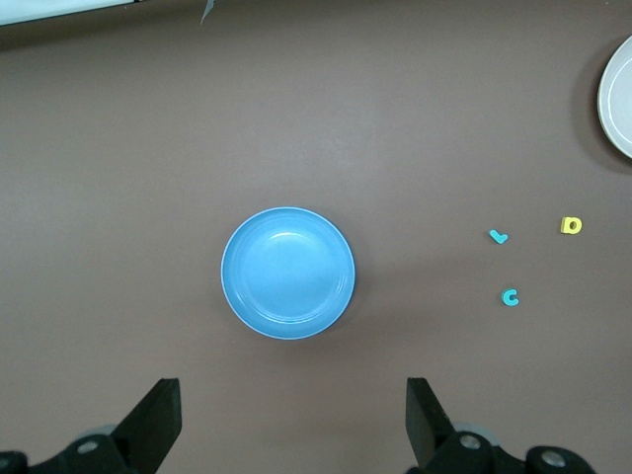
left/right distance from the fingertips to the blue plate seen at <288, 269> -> About 36 mm to the left.
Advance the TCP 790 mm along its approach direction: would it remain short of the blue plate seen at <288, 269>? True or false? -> False.
